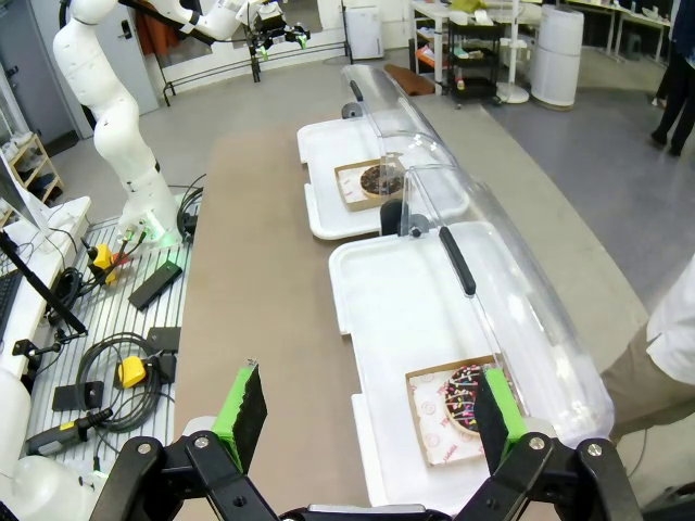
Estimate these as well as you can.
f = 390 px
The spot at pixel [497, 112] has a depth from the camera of 2.84 m.
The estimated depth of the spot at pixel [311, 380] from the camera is 0.54 m.
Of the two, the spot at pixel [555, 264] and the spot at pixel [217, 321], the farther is the spot at pixel [555, 264].
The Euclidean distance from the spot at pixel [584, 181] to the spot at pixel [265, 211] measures 2.22 m.
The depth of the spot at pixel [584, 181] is 2.17 m.
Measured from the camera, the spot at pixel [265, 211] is 0.81 m away.
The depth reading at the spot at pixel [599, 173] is 2.23 m.
